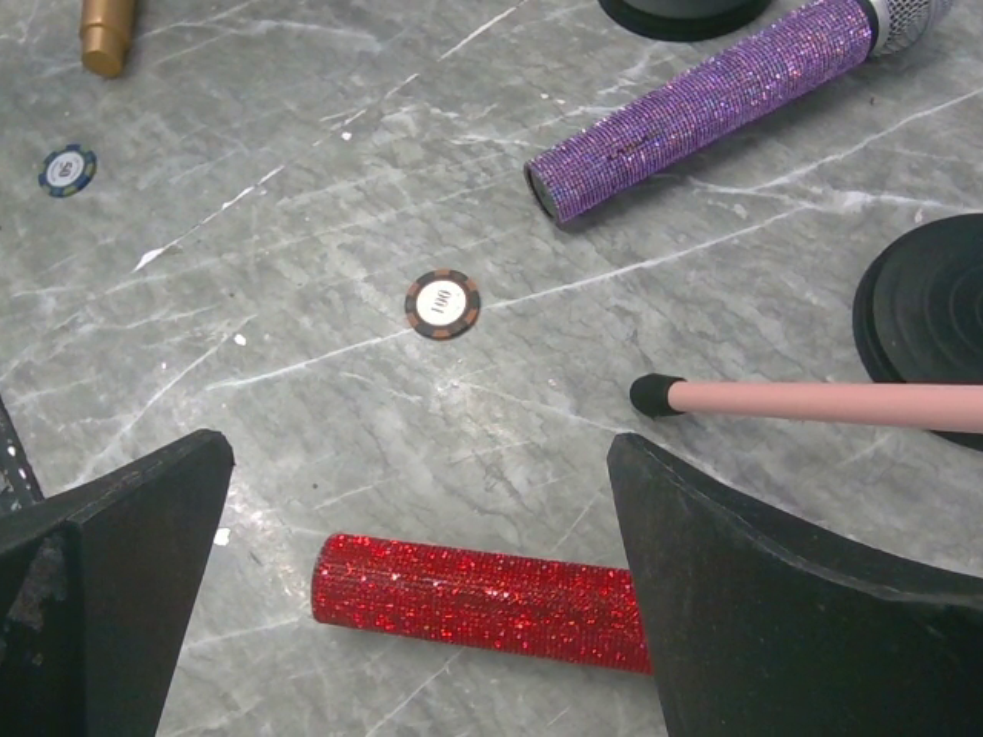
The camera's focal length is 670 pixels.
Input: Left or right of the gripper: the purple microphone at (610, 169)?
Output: right
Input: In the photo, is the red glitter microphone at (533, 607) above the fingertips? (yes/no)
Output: no
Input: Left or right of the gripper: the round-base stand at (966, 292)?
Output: right
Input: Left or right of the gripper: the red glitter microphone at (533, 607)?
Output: right
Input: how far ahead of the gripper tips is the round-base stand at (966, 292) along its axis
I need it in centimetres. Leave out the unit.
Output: 13.6
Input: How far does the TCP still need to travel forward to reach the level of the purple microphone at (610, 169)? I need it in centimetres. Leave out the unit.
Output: 20.9
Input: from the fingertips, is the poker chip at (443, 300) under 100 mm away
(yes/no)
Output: no
